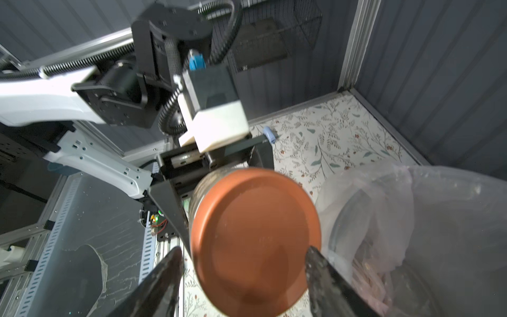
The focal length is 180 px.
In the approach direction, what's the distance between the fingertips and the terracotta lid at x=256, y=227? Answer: Something like 0.9 cm.
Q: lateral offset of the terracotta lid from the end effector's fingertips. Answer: 0.5 cm to the right.
